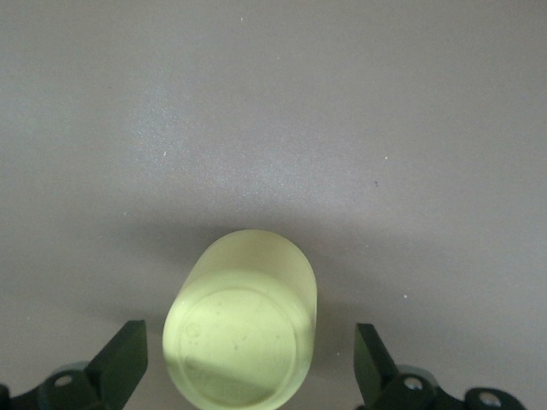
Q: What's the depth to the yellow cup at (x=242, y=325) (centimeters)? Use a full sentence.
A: From where the picture was taken, the yellow cup at (x=242, y=325) is about 12.3 centimetres away.
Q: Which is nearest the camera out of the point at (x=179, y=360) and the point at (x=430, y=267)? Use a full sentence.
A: Checking the point at (x=179, y=360) against the point at (x=430, y=267), the one with less depth is the point at (x=179, y=360).
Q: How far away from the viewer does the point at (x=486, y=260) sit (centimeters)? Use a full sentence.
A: Relative to the camera, the point at (x=486, y=260) sits at a depth of 20.6 centimetres.
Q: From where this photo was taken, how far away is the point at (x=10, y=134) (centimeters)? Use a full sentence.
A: The camera sees the point at (x=10, y=134) at a depth of 20.9 centimetres.
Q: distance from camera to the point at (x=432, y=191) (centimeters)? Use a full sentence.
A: The point at (x=432, y=191) lies at roughly 20.6 centimetres from the camera.
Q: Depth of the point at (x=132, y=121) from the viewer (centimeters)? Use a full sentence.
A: The point at (x=132, y=121) sits 20.9 centimetres from the camera.
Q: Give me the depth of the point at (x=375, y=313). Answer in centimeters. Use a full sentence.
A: The depth of the point at (x=375, y=313) is 20.6 centimetres.
